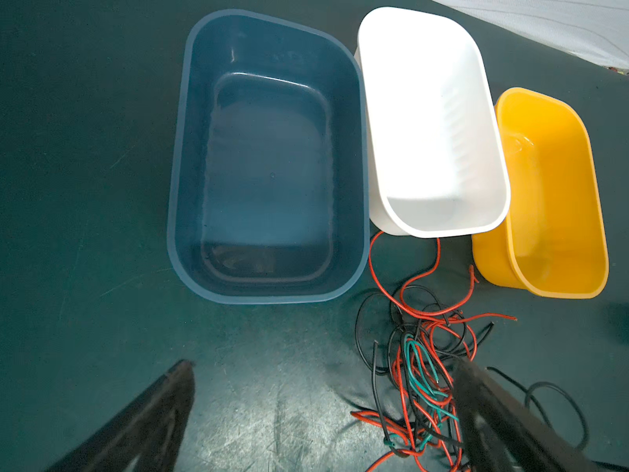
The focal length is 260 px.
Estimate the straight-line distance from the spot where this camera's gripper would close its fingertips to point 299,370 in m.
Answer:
0.19

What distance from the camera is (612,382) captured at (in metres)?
0.38

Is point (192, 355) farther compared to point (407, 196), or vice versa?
point (407, 196)

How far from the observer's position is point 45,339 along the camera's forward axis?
22.3 cm

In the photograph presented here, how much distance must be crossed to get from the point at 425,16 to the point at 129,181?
36.5 centimetres

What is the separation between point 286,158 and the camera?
11.60 inches

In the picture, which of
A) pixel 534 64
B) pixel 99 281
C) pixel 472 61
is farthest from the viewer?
pixel 534 64

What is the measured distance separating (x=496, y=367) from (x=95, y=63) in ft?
1.81

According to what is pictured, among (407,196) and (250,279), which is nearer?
(250,279)

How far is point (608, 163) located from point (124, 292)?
751mm

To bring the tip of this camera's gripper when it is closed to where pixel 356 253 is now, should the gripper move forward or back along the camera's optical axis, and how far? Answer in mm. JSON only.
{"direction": "forward", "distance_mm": 150}

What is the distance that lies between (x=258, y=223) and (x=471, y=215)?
247mm

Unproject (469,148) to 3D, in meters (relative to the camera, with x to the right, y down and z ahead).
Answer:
(0.198, -0.104, 0.327)

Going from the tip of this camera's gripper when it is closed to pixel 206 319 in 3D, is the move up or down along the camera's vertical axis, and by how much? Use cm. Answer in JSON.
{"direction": "down", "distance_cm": 2.6}

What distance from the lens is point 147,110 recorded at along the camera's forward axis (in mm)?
267

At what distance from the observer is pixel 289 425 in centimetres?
26.1

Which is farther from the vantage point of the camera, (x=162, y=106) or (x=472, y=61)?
(x=472, y=61)

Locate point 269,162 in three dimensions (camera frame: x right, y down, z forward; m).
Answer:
(-0.048, -0.075, 0.289)

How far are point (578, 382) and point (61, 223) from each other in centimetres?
63.3

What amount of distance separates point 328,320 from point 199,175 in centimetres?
18.9

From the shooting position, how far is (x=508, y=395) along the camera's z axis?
0.07 metres

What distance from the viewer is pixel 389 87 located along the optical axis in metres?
0.34

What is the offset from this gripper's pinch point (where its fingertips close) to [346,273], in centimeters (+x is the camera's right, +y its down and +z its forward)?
(2.8, -1.6, 14.8)

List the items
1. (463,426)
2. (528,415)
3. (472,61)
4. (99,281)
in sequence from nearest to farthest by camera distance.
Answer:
(528,415) < (463,426) < (99,281) < (472,61)

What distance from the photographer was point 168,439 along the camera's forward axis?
0.09m

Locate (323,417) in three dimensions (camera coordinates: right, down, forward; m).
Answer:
(0.010, 0.169, 0.270)

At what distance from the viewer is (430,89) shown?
0.36m
